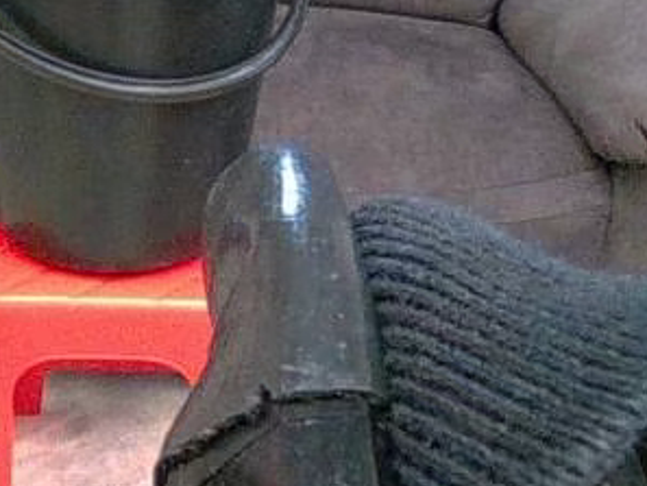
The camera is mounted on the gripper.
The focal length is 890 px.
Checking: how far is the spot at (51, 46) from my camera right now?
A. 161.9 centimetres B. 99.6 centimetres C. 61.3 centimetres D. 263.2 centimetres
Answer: C
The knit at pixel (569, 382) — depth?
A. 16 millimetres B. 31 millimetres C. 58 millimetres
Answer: C
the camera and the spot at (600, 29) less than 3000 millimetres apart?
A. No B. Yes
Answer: B
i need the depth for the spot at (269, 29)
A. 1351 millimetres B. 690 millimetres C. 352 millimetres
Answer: B
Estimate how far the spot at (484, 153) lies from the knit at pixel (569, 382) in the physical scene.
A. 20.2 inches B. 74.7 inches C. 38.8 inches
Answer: C
